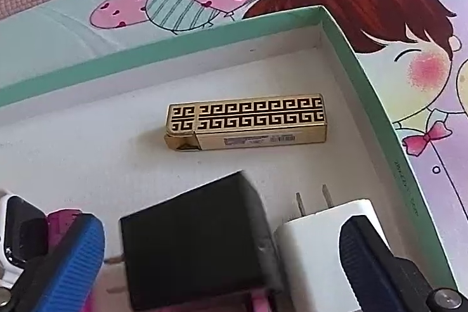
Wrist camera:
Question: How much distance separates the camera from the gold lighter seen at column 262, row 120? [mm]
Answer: about 190 millimetres

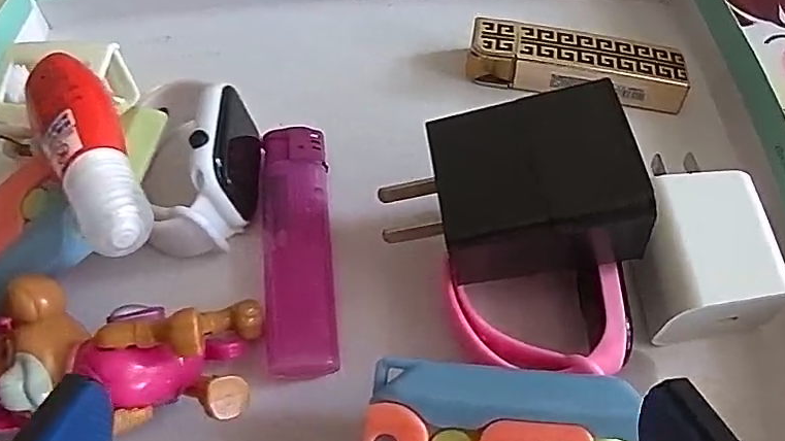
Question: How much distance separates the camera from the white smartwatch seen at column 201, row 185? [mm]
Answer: about 171 millimetres

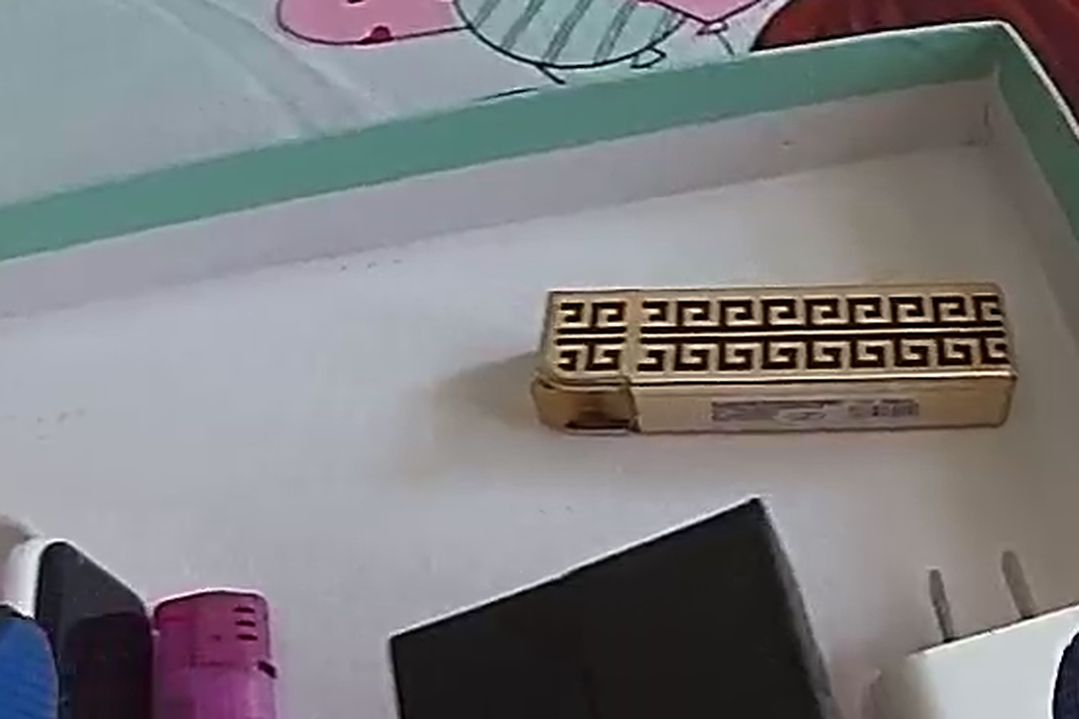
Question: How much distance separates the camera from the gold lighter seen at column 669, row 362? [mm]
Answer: about 198 millimetres

